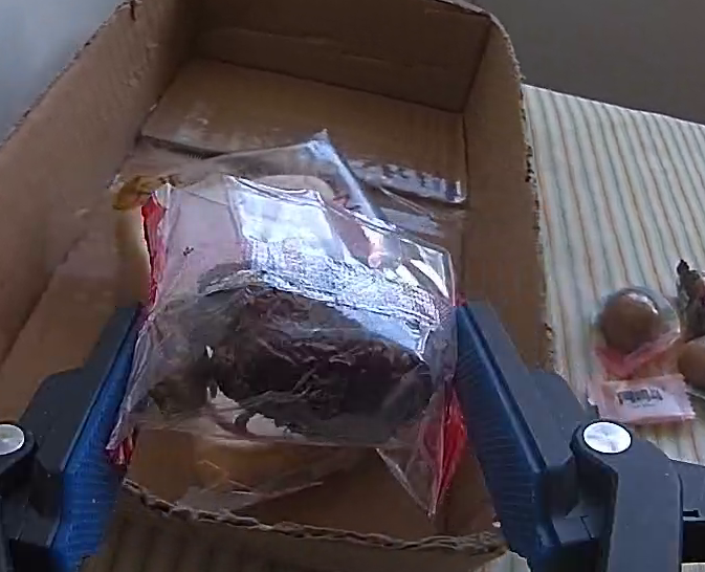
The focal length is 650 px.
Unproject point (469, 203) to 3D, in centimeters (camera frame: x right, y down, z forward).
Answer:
(5.2, -3.5, 28.3)

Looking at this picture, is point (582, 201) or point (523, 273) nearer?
point (523, 273)

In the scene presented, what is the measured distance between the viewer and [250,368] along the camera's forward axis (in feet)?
0.32

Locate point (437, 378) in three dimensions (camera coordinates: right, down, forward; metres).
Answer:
(0.014, 0.015, 0.104)

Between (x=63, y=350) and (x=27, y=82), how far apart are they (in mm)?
185

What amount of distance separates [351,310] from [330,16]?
24.9cm

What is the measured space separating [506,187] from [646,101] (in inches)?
24.07

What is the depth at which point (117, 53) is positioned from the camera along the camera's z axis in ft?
0.81

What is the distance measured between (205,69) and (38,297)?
163 millimetres

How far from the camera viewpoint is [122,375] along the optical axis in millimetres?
96

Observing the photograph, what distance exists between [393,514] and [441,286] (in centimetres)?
10.4

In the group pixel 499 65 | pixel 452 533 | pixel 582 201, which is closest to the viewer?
pixel 452 533

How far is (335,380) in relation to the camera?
0.327 ft

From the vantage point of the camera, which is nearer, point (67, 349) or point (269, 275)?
point (269, 275)

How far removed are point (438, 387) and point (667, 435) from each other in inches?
6.80

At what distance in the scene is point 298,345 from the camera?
0.10 meters

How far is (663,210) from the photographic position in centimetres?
31.9

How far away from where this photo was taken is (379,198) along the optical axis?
28.2 cm

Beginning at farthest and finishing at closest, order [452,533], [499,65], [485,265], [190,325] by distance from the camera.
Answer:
[499,65] → [485,265] → [452,533] → [190,325]

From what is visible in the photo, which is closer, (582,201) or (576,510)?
(576,510)

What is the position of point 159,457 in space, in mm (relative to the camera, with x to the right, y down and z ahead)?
(-56, 53, 184)

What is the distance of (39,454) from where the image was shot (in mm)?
75

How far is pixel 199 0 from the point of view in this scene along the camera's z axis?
301mm
